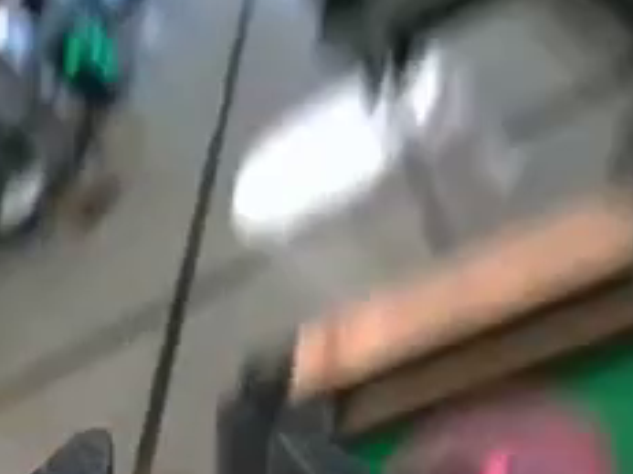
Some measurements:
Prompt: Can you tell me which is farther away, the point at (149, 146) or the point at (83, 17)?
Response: The point at (83, 17), I'd say.

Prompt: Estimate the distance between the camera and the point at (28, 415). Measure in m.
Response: Estimated at 2.94 m.

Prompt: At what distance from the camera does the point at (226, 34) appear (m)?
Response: It's roughly 4.37 m from the lens.

